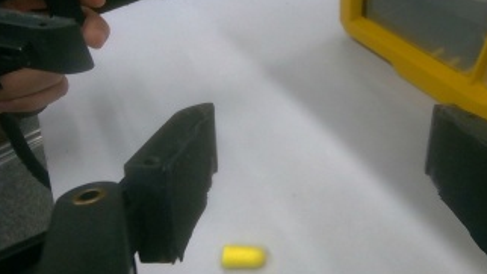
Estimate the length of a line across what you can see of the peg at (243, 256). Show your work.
Actual size ≈ 2.6 cm
Opposite edges: (221, 256), (266, 256)
Size in pixels = 266 - 221 = 45 px
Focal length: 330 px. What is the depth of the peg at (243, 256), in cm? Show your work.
Depth = focal length × actual size / size in pixels = 330 × 2.6 / 45 = 19.1 cm
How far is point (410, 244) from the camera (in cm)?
19.4
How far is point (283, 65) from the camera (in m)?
0.310
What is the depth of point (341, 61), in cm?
30.7
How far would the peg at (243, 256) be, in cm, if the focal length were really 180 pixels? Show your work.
Depth = focal length × actual size / size in pixels = 180 × 2.6 / 45 = 10.4 cm
